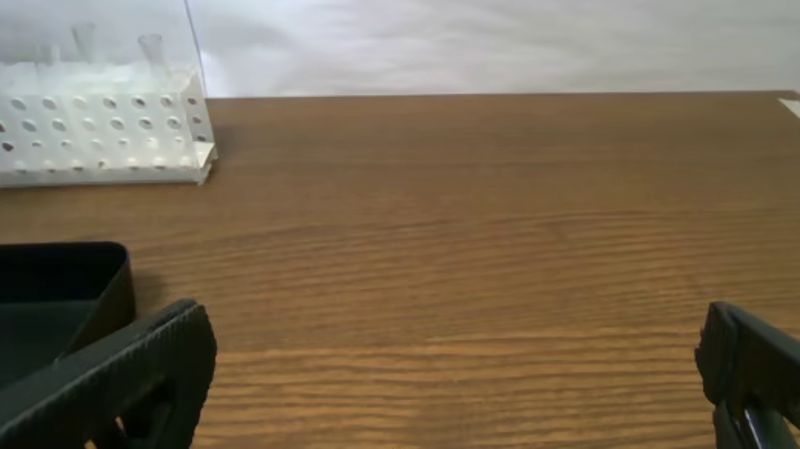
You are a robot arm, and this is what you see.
1. How much lateral travel brings the tool tip in line with the rack at [90, 126]? Report lengths in cm. Answer in JSON. Count right as positive.
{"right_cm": -31.4}
2. Tell me the distance from the viewpoint to the rack at [90, 126]. Report lengths in cm. Answer in JSON.
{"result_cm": 40.1}
